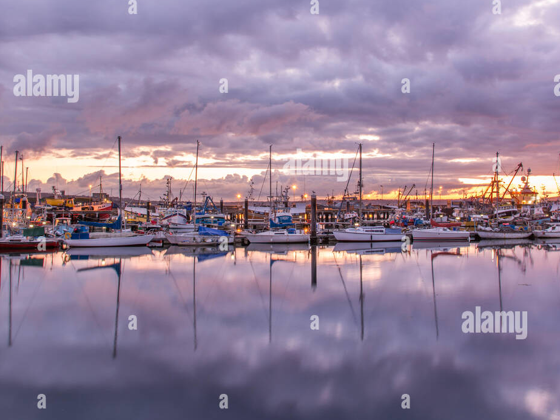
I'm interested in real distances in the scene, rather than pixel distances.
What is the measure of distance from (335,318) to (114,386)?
869cm

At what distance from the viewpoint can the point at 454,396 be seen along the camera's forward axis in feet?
33.3

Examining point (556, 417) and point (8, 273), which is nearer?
point (556, 417)

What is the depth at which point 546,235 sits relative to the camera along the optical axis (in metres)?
59.9

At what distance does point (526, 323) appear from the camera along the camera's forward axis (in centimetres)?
1646

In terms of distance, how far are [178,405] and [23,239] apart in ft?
143

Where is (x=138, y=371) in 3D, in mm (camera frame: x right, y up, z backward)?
(-3572, -4116, -12506)

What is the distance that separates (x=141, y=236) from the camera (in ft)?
167

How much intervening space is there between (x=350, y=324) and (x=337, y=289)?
24.2 feet

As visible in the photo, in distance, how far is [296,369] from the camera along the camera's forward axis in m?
12.2

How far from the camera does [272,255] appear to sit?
4268cm

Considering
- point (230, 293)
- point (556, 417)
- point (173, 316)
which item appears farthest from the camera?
point (230, 293)

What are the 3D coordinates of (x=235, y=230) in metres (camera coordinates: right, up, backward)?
(-5.33, -2.48, -58.67)

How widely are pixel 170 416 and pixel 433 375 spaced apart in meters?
6.14

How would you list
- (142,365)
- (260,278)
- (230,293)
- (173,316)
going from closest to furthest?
(142,365) → (173,316) → (230,293) → (260,278)

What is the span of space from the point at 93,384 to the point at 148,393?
5.29 ft

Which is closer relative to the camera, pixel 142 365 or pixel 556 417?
pixel 556 417

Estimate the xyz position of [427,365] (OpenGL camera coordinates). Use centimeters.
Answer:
(385, -403, -1218)

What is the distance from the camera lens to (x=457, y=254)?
141ft

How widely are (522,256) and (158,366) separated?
119ft

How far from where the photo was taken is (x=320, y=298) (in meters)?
21.8

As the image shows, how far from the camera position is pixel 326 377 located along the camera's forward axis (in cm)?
1155

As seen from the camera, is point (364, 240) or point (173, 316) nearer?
point (173, 316)
